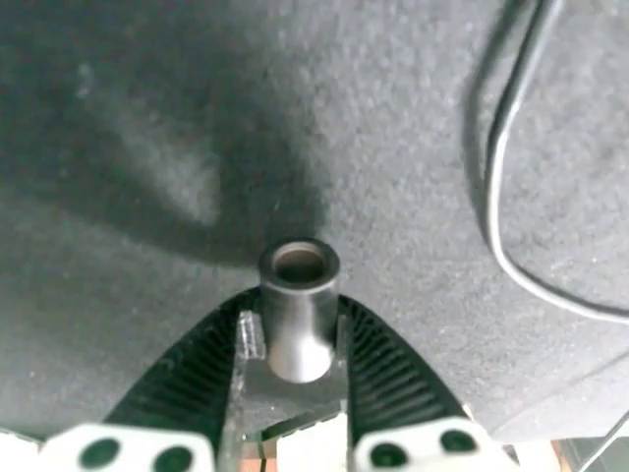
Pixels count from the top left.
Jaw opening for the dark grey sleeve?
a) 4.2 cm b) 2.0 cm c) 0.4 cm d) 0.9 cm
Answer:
b
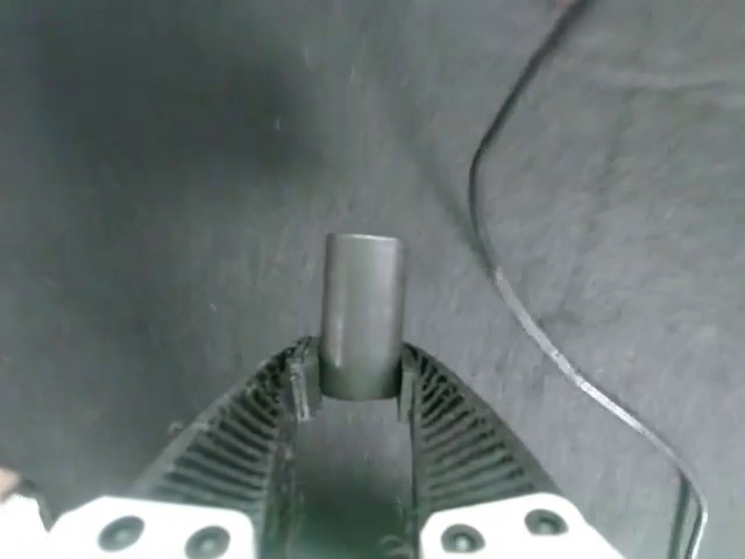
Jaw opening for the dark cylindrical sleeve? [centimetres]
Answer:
1.9 cm
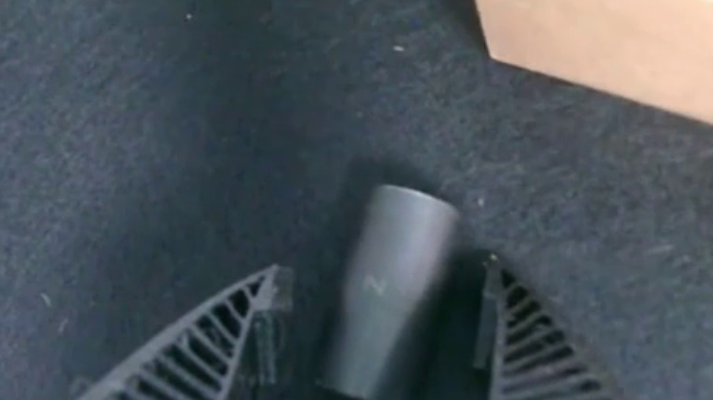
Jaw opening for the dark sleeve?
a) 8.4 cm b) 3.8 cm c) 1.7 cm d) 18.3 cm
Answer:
c
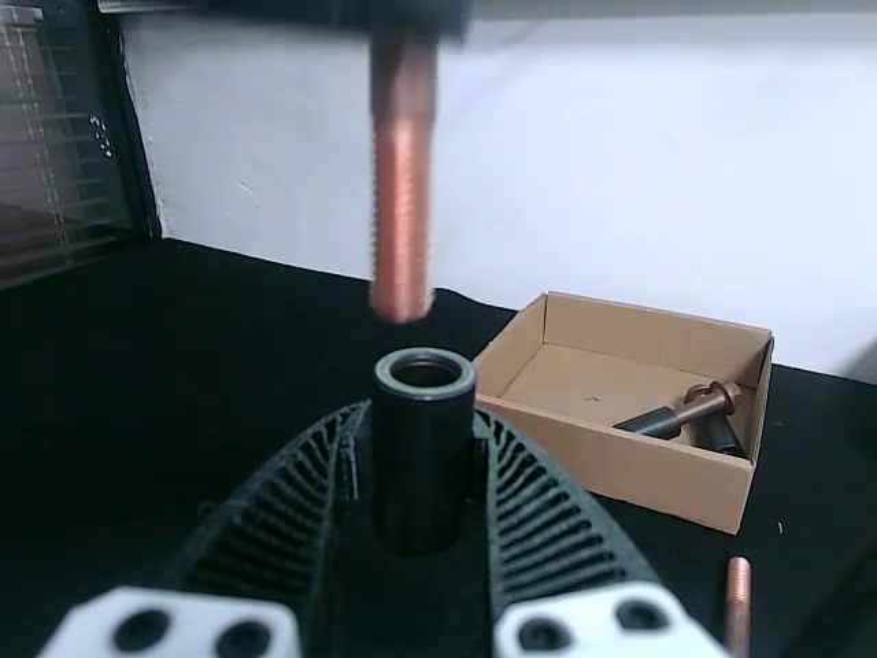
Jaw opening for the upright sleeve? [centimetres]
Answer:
1.9 cm
